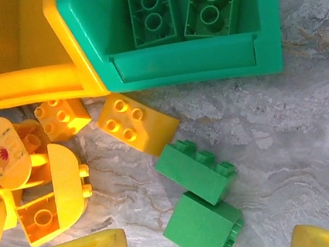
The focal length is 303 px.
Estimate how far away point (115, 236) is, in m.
0.083
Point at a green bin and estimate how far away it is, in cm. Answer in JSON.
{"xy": [190, 65], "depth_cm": 18.9}
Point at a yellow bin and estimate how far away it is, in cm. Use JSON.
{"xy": [4, 85], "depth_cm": 22.6}
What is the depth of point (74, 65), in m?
0.203
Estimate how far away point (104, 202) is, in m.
0.249
